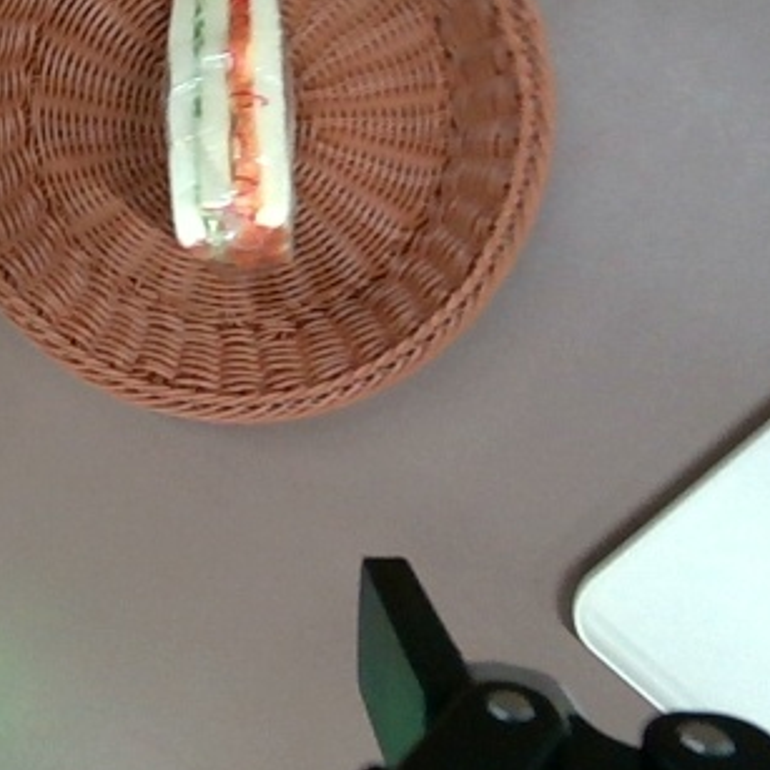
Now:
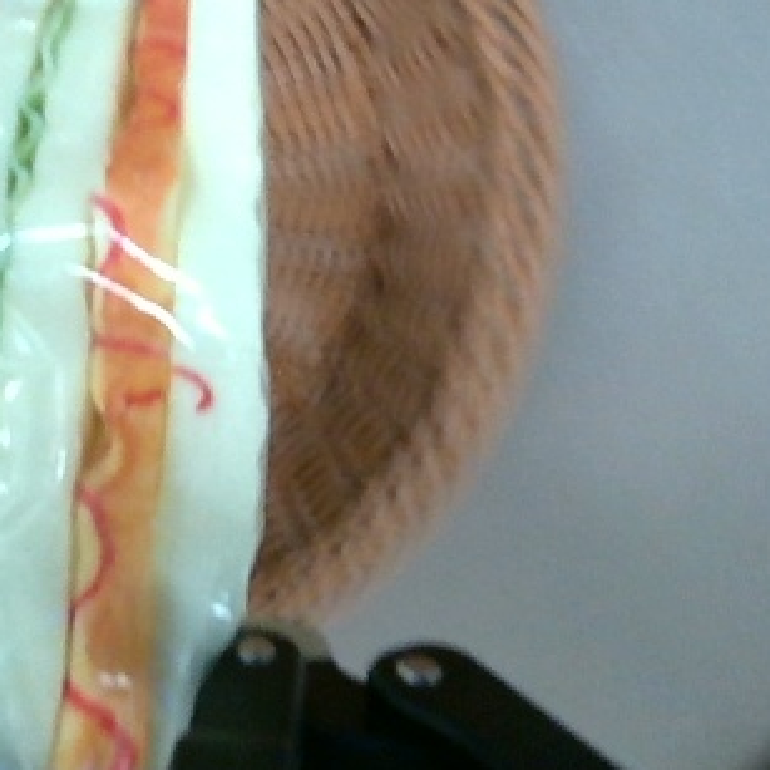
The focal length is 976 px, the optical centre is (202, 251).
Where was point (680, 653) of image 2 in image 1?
[592, 437]
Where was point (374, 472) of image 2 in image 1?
[436, 311]
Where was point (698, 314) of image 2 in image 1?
[619, 233]
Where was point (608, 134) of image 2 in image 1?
[577, 124]
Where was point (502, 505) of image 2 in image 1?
[496, 340]
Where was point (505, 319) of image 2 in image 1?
[515, 217]
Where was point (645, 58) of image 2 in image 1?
[602, 83]
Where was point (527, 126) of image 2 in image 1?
[536, 116]
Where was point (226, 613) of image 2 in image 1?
moved
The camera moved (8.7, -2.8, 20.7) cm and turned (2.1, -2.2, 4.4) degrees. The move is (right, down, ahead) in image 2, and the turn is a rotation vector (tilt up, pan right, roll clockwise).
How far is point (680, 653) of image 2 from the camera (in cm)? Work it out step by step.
Same point in image 1: (592, 437)
Lens distortion: small
Without the rotation = (592, 437) rotated by (-2.1, 2.2, -4.4) degrees = (654, 445)
Shift in y = 445 - 653 = -208 px
Pixels from centre = 445 - 251 = 194 px
Depth = (focal length * move down - pixels from centre * move ahead) / shift = (976 * (-2.8) - 194 * 20.7) / (-208) = (-2732.8 - 4015.8) / (-208) = -6748.6 / (-208) = 32.4 cm
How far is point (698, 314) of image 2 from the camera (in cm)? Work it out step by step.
Same point in image 1: (619, 233)
Lens distortion: small
Without the rotation = (619, 233) rotated by (-2.1, 2.2, -4.4) degrees = (662, 235)
Shift in y = 235 - 314 = -79 px
Pixels from centre = 235 - 251 = -16 px
Depth = (focal length * move down - pixels from centre * move ahead) / shift = (976 * (-2.8) - (-16) * 20.7) / (-79) = (-2732.8 - (-331.2)) / (-79) = -2401.6 / (-79) = 30.4 cm
